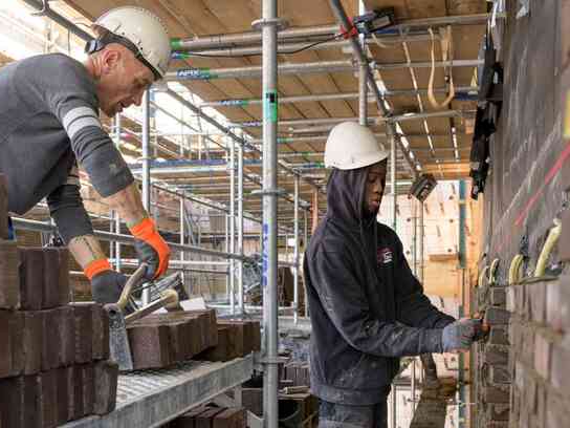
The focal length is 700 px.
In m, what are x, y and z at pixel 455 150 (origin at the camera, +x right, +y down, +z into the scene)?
(2.68, -1.00, 11.06)

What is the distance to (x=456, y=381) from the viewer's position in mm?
11981

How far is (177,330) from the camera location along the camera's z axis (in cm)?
343

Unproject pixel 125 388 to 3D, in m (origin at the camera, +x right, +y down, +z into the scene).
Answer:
(-0.68, 0.74, 2.99)

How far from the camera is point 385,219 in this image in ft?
43.6

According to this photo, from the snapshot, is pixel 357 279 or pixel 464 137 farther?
pixel 464 137

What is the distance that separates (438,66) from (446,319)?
3.29 meters

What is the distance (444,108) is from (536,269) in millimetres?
6108

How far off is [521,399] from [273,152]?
2.42m

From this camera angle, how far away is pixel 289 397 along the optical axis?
6312 mm

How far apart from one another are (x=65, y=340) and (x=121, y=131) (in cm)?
643

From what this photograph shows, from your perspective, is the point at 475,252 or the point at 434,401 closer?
the point at 434,401

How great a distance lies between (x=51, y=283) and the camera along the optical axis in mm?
2319

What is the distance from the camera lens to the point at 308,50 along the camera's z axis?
243 inches

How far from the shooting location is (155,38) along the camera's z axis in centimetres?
320

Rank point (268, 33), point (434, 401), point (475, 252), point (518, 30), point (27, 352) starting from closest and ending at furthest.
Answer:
point (27, 352)
point (518, 30)
point (268, 33)
point (434, 401)
point (475, 252)

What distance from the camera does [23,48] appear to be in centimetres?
958

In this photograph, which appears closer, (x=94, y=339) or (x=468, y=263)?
(x=94, y=339)

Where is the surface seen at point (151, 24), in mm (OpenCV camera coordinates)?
(-614, -870, 3235)

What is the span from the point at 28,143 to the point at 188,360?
1.50 m

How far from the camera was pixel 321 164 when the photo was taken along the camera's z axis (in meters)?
11.9

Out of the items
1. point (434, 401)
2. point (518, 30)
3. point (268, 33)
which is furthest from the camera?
point (434, 401)

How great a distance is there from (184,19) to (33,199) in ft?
9.07
